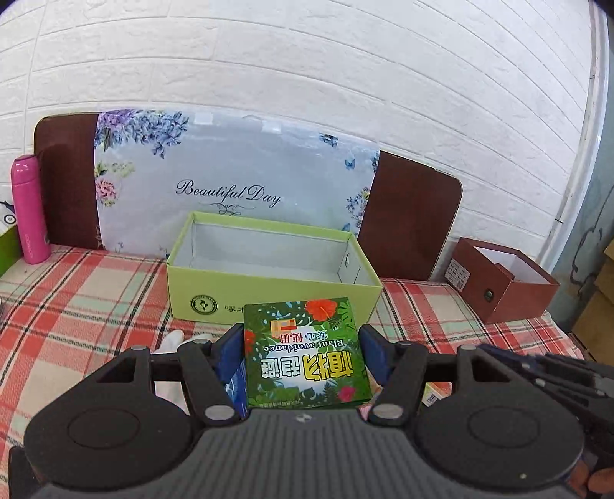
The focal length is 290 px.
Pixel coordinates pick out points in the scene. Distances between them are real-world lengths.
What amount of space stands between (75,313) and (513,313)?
810 mm

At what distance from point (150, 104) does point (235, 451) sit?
1.608ft

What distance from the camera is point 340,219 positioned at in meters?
0.501

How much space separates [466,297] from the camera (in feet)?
1.790

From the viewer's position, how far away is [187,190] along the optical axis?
0.427 metres

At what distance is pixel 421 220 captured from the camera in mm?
532

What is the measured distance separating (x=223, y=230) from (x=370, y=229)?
26.6cm

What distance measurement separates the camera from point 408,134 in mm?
463

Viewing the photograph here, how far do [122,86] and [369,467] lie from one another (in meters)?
0.535

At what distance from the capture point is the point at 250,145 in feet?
1.352

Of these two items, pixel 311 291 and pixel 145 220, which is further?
pixel 145 220

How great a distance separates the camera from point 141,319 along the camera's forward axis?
1.097ft

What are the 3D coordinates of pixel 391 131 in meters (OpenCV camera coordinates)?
(0.158, -0.230, 0.456)

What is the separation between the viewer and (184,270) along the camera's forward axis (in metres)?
0.314

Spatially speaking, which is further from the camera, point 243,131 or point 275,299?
point 243,131

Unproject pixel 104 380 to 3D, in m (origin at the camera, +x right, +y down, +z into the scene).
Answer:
(-0.062, 0.038, 0.067)

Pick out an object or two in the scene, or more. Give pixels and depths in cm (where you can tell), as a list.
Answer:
- green leaf-printed box [307, 357]: 12.5 cm
- pink bottle [29, 215]
- open brown box [503, 284]: 45.2 cm
- open lime-green carton [269, 284]: 34.0 cm

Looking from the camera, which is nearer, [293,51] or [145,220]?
[293,51]
